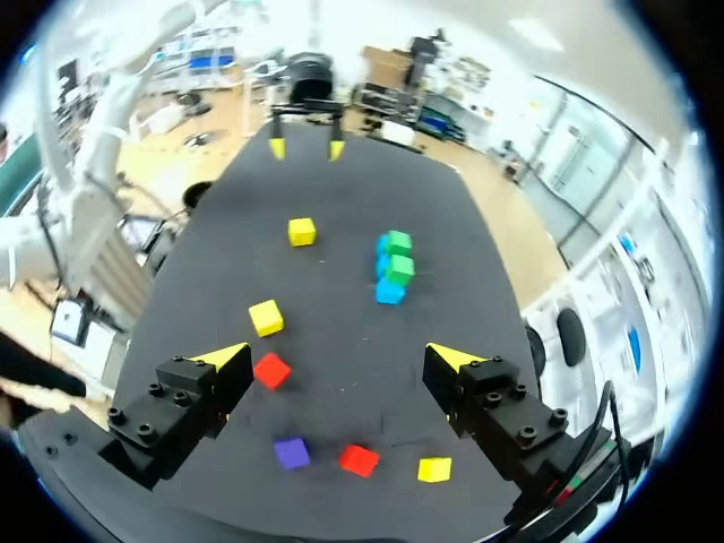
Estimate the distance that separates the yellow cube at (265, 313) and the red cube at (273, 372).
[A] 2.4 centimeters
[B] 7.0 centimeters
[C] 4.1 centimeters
B
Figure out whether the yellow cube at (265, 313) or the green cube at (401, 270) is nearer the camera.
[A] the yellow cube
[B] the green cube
A
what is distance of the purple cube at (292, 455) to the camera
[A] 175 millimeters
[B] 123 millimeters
A
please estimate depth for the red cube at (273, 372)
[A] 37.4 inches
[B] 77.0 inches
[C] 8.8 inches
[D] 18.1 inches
C
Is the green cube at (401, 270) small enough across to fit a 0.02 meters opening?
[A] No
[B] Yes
A
